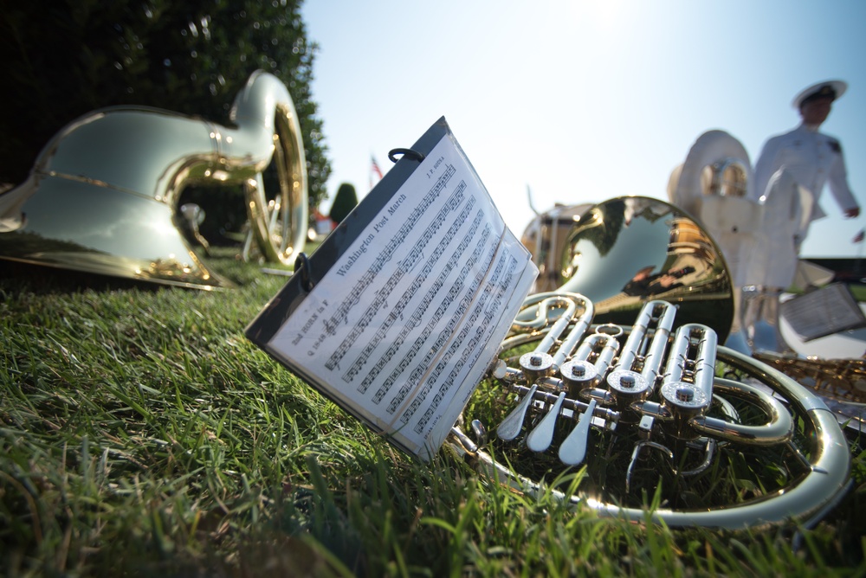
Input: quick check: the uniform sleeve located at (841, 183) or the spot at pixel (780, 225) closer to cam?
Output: The spot at pixel (780, 225), I think.
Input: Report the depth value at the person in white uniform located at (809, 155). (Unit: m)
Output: I'd say 3.06 metres.
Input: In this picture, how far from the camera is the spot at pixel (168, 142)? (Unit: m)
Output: It's roughly 2.19 metres from the lens.
